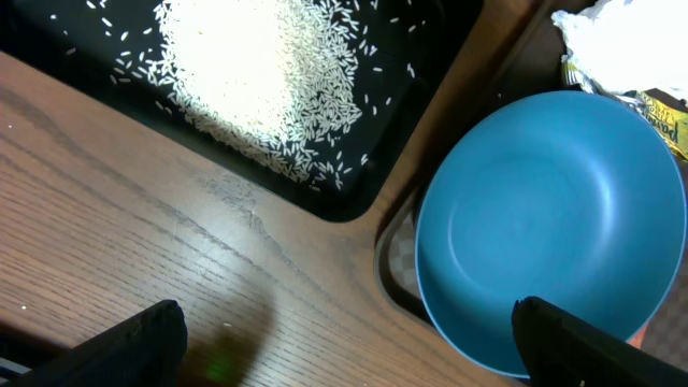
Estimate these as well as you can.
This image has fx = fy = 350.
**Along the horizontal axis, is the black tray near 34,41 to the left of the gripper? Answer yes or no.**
Yes

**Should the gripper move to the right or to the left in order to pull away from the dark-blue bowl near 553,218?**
Left

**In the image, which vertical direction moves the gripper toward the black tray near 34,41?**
Up

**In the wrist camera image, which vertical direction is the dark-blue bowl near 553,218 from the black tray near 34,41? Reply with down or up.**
Down

